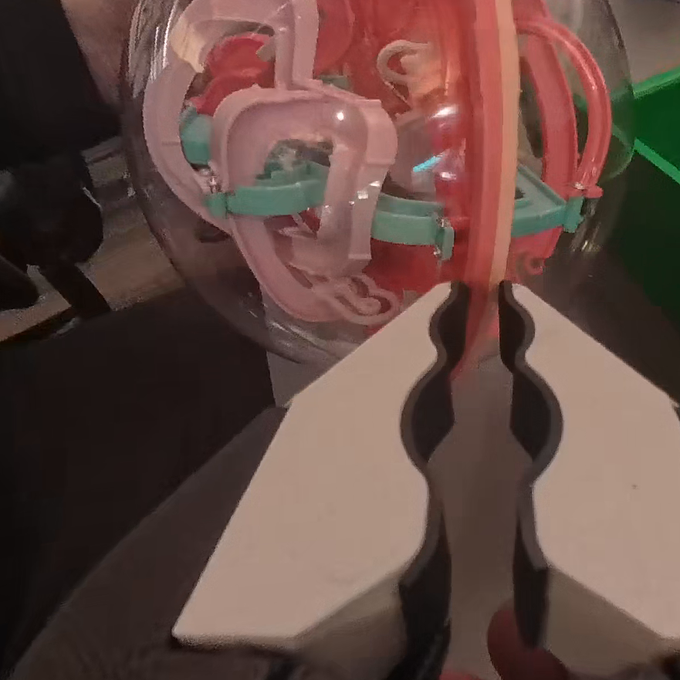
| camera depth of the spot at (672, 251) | 213 mm |
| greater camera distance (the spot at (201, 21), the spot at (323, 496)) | The spot at (201, 21) |
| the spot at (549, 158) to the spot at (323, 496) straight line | 111 mm |
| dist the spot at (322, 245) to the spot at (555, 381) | 78 mm |
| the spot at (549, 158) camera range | 151 mm |
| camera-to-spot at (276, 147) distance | 155 mm |
